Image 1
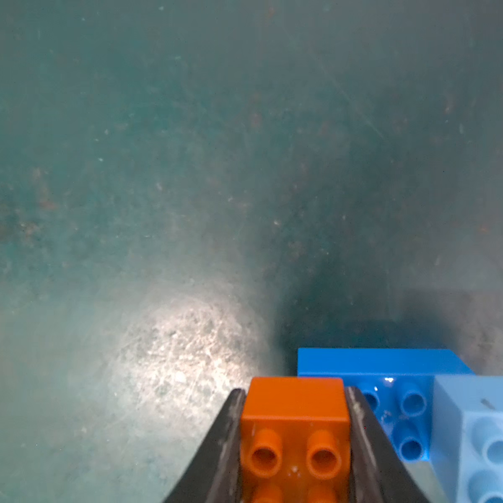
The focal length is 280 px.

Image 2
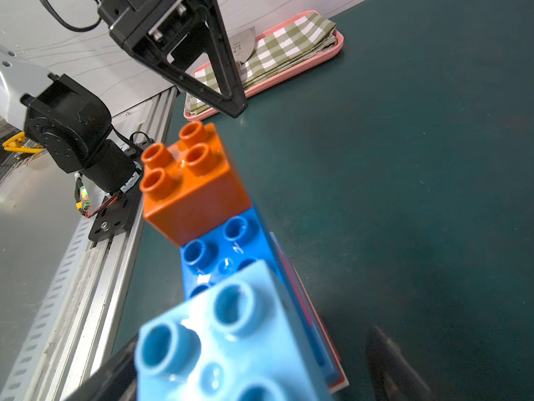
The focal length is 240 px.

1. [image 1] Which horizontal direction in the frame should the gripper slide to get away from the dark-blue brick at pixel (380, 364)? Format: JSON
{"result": "left"}
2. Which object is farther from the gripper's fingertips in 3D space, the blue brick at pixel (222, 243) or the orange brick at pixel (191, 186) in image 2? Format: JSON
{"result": "orange brick"}
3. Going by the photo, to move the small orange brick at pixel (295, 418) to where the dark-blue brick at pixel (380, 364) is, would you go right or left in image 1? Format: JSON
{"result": "right"}
